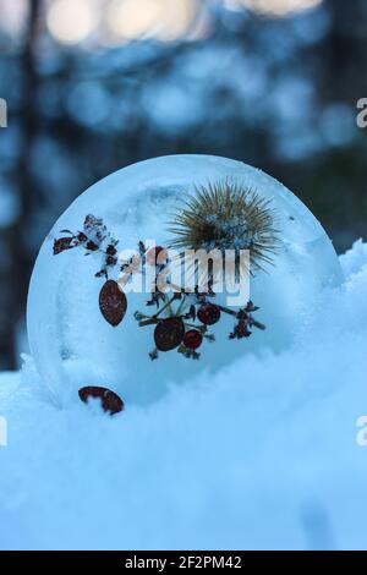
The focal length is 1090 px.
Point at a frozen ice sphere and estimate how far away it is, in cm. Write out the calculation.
Pixel: (147, 217)
Endpoints: (29, 334), (316, 222)
Span in the image = sqrt((316 - 29)**2 + (334 - 222)**2) = 308 px
Actual span ~ 9.4 cm
Depth = focal length * actual span / span in the image = 1090 * 9.4 / 308 = 33.3 cm
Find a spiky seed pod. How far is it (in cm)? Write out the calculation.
Pixel: (226, 223)
Endpoints: (176, 213), (277, 231)
Span in the image = sqrt((277 - 176)**2 + (231 - 213)**2) = 103 px
Actual span ~ 3.1 cm
Depth = focal length * actual span / span in the image = 1090 * 3.1 / 103 = 32.8 cm
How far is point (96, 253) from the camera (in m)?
0.335
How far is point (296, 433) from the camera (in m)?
0.287
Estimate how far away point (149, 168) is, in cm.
34.2
